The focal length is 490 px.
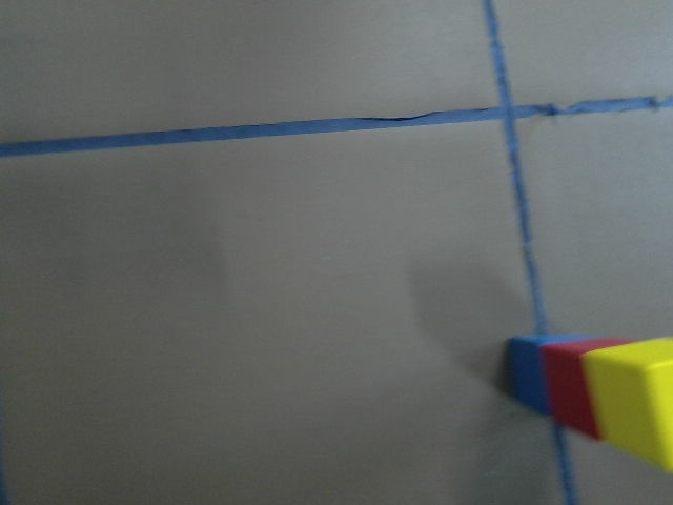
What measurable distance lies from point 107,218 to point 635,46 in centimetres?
43.3

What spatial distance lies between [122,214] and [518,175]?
0.298m

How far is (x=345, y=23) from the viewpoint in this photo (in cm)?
37.7

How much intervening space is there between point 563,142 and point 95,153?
35.4 centimetres

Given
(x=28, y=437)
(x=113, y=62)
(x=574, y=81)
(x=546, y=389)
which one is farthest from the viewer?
(x=574, y=81)

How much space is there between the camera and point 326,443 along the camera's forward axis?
0.352 m

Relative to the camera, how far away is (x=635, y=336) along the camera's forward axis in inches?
14.77

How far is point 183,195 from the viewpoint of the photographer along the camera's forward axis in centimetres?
35.7

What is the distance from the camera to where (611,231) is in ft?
1.247

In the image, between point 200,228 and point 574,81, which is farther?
point 574,81

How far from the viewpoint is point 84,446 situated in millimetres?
339

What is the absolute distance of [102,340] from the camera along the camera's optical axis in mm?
346

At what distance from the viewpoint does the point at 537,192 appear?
1.241 feet

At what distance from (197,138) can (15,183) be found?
0.133 m

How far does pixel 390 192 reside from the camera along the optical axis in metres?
0.370

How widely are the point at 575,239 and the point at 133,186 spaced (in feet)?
1.100

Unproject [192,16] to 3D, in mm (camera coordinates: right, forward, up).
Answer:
(-108, 367, 180)

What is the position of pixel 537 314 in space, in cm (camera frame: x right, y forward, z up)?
(15.2, 37.1, -4.4)

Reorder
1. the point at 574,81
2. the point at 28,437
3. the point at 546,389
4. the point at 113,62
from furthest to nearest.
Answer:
the point at 574,81
the point at 113,62
the point at 28,437
the point at 546,389

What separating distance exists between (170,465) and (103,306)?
12.1cm

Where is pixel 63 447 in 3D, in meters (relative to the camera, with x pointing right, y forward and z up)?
(-0.190, 0.339, -0.134)

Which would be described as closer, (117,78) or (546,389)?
(546,389)

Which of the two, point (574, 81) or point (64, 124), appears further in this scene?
point (574, 81)
